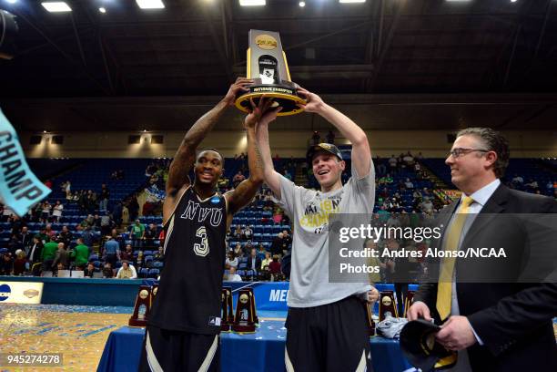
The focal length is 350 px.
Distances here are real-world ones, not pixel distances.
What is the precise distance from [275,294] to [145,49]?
12.3m

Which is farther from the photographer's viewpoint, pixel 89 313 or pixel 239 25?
pixel 239 25

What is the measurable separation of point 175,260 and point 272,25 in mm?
12458

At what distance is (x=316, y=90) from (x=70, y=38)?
33.7ft

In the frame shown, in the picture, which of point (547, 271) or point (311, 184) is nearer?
point (547, 271)

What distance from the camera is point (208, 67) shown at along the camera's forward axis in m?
14.7

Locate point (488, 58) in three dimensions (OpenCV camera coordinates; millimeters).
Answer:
(8410, -5090, 13859)

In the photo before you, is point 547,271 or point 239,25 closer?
point 547,271

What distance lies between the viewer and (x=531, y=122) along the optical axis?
17922 mm

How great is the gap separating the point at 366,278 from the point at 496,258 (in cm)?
75

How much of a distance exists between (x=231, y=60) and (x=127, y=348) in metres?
12.4

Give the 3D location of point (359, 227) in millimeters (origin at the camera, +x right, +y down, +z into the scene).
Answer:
(477, 245, 2047)

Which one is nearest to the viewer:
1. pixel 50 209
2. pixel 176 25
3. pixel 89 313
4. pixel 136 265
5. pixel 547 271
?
pixel 547 271

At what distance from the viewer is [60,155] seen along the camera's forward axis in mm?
20750

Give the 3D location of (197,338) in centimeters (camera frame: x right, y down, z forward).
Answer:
(-45, 85, 192)

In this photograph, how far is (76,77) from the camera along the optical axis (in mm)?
15766

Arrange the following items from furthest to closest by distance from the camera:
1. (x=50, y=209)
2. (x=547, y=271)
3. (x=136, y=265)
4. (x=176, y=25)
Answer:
(x=50, y=209) > (x=176, y=25) > (x=136, y=265) > (x=547, y=271)

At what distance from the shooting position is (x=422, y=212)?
12492 mm

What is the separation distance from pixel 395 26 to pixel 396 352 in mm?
11536

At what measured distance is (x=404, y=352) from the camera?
1.38 meters

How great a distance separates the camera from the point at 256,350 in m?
2.63

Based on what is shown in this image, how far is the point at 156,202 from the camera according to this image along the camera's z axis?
1533 centimetres

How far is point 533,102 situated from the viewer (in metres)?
14.8
